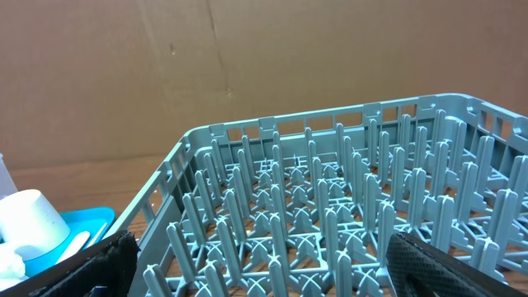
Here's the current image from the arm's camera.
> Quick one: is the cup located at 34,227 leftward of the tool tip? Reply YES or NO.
YES
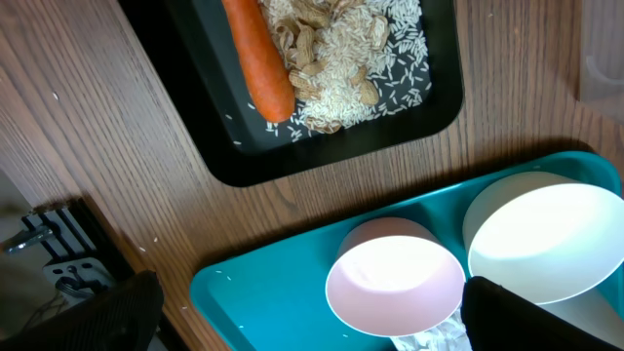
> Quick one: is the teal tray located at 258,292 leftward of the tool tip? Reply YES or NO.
YES
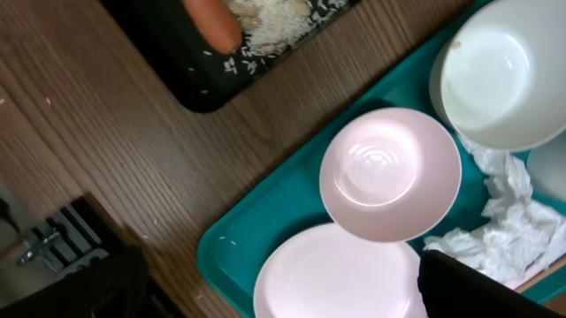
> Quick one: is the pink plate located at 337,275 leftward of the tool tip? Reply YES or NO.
NO
